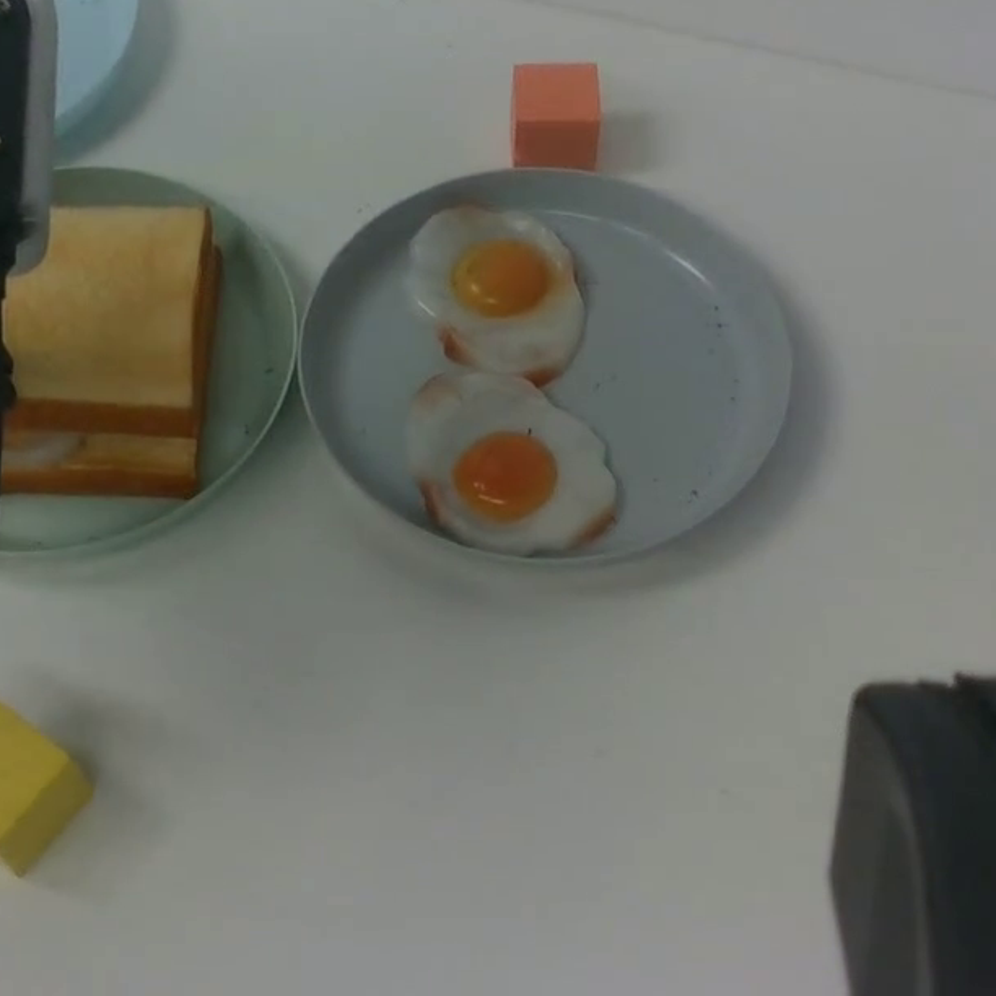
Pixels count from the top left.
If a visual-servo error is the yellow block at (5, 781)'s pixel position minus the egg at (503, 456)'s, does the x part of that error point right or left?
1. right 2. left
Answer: 2. left
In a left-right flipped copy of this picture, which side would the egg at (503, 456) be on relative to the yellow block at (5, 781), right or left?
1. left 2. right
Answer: 1. left
